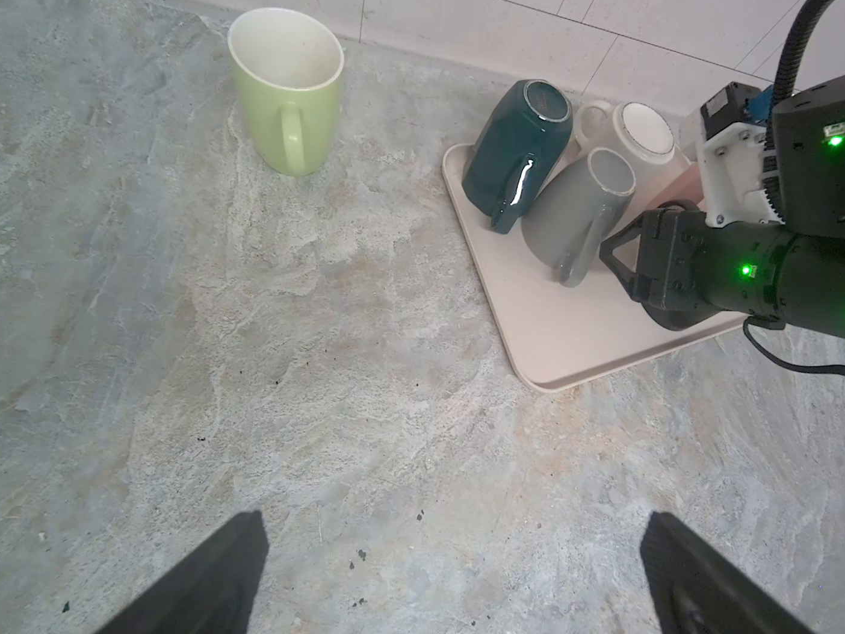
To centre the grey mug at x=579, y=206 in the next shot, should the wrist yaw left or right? right
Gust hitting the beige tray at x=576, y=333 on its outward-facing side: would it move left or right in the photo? left
